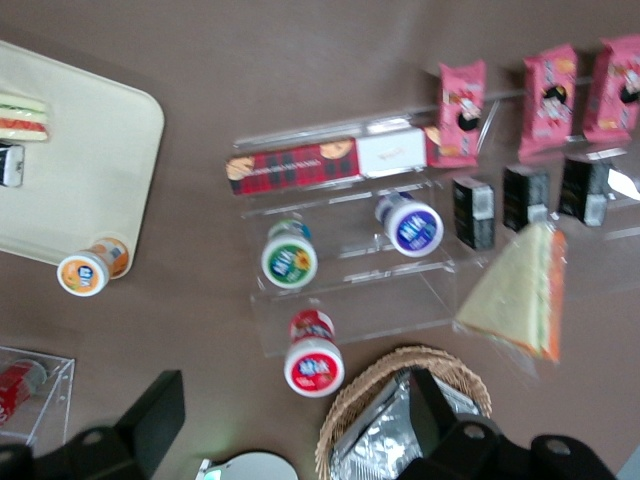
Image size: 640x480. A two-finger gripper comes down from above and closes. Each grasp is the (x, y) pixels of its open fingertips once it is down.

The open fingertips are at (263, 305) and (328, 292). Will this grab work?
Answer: No

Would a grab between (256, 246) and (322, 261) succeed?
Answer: Yes

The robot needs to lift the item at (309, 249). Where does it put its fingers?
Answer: [[253, 254], [324, 256]]

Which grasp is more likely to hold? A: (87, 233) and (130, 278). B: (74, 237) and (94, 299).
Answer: B

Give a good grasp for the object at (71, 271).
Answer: [[70, 245], [112, 290]]

